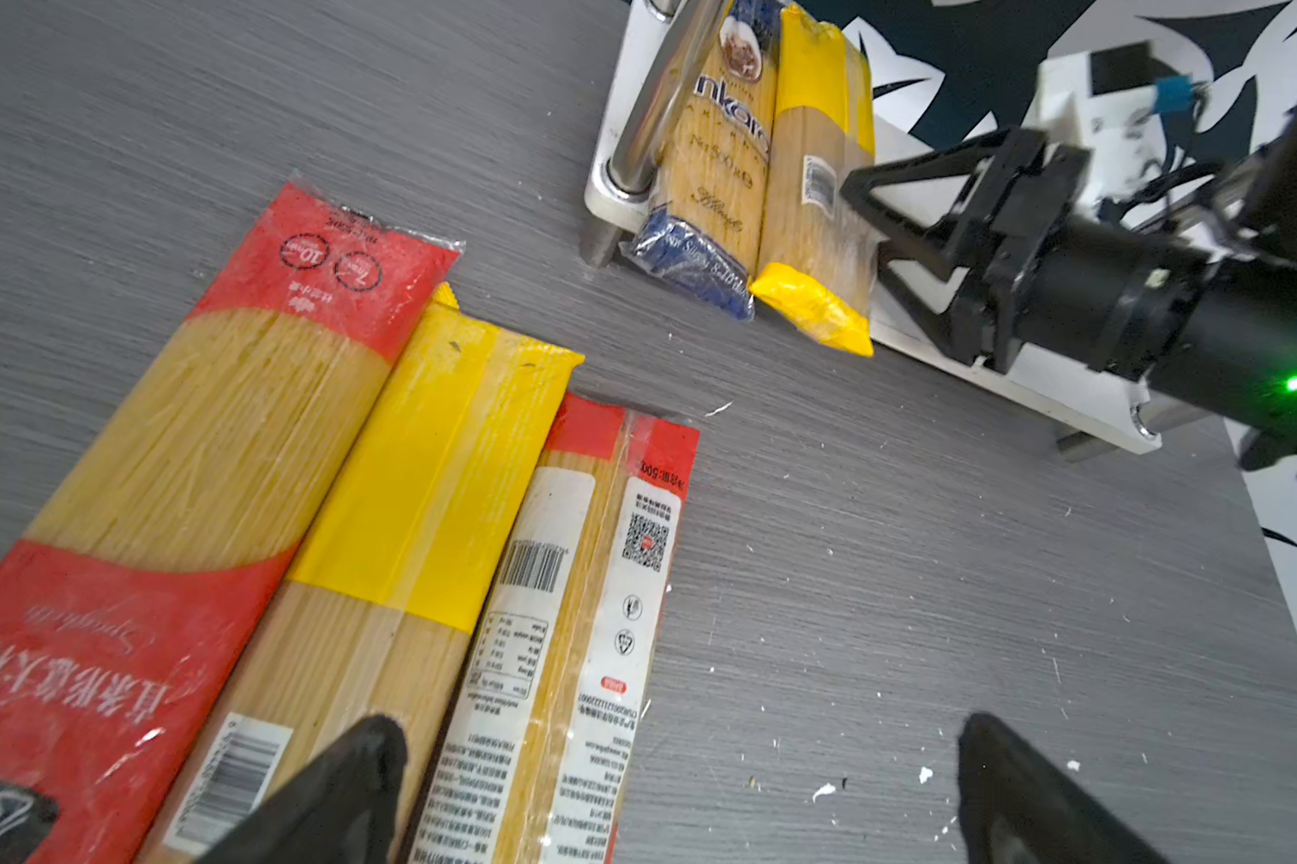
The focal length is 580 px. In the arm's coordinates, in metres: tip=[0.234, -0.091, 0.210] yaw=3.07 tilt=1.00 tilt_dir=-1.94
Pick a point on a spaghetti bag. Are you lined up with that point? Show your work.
Spaghetti bag: pixel (2, 786)
Where the gripper would land if lowered vertically: (490, 745)
Offset right in the image ≈ -0.144 m
Offset up in the image ≈ -0.007 m
Image right, in the arm's axes = (cos(yaw), sin(yaw)) = (cos(3.07), sin(3.07)) = (-0.997, 0.072)
Image up, in the arm's axes = (-sin(yaw), cos(yaw)) = (-0.072, -0.997)
Move = offset right · image right + offset up · image up = -0.144 · (-0.997, 0.072) + (-0.007) · (-0.072, -0.997) = (0.144, -0.003) m
Goal = tip + move = (0.234, -0.091) + (0.144, -0.003) = (0.378, -0.094) m
Length of the move = √(0.144² + (-0.003)²) = 0.144 m
Lined up (within 0.02 m)? 0.144 ≥ 0.02, so no
